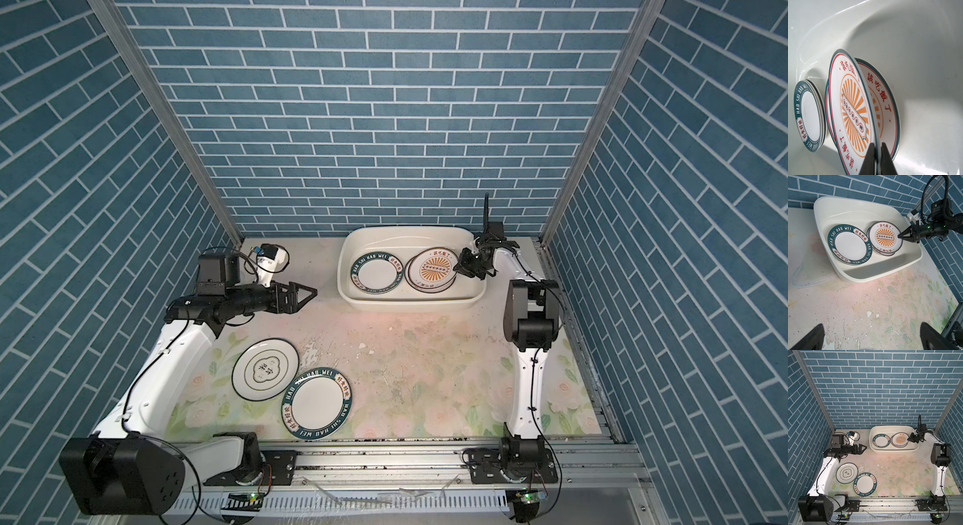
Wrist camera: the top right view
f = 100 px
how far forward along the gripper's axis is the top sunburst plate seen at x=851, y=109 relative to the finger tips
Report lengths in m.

Approximately 0.062 m

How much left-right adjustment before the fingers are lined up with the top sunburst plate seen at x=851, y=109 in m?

Left: 0.036 m

